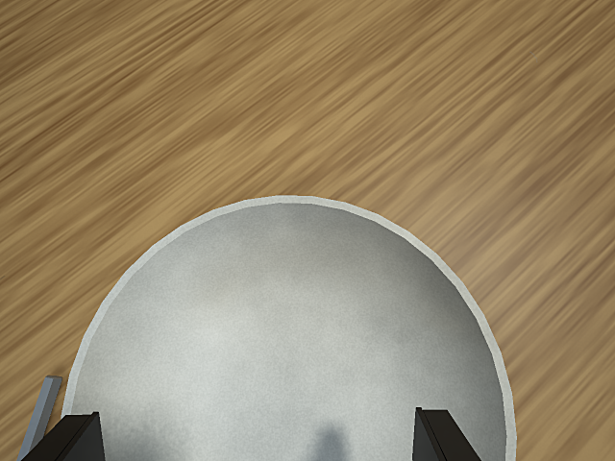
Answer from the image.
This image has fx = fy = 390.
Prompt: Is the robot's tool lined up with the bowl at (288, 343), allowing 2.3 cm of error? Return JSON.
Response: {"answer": true}

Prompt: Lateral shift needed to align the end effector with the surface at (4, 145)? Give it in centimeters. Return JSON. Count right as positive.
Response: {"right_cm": -13.5}

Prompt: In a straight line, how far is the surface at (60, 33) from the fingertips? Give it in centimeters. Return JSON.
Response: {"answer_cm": 23.0}

